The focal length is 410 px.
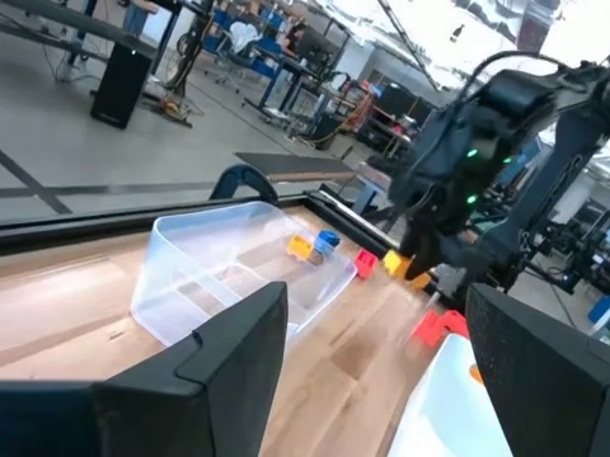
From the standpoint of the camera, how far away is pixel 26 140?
234.0cm

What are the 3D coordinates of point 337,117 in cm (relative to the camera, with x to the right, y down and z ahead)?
(37.0, -124.0, 459.7)

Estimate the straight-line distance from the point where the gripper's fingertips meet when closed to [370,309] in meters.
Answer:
0.471

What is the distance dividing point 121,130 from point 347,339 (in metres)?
3.037

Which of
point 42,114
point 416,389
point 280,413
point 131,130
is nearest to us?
point 280,413

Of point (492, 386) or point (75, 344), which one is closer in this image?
point (492, 386)

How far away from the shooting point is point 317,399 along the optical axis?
35.9 cm

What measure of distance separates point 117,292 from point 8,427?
1.150 ft

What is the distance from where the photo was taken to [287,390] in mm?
352

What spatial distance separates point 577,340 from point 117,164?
9.246 ft

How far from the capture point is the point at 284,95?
15.870 feet

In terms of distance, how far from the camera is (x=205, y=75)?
5113mm

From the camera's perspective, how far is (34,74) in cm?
321.1

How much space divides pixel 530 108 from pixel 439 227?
16.6 cm

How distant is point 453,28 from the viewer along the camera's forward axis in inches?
158.84

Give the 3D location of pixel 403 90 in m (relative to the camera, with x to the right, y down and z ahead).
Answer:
(1.080, -1.506, 4.420)

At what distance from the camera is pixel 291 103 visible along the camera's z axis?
4.752 m

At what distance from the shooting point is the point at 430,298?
0.715 m

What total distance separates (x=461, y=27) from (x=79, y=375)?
462.3cm

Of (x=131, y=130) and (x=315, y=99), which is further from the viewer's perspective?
(x=315, y=99)

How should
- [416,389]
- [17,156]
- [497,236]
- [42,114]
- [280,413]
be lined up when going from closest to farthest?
1. [280,413]
2. [416,389]
3. [497,236]
4. [17,156]
5. [42,114]

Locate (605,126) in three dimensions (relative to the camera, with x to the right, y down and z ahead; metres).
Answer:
(0.333, -0.114, 0.422)

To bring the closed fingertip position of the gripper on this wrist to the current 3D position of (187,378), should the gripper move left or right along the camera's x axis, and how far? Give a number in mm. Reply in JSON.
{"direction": "left", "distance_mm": 38}

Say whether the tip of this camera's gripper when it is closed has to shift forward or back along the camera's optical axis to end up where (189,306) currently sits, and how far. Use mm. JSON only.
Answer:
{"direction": "forward", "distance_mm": 203}

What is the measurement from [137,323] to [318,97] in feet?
15.168

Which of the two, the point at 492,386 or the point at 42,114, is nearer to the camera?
the point at 492,386

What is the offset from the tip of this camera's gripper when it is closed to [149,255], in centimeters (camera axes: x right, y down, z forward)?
(-13.4, 0.0, 20.5)
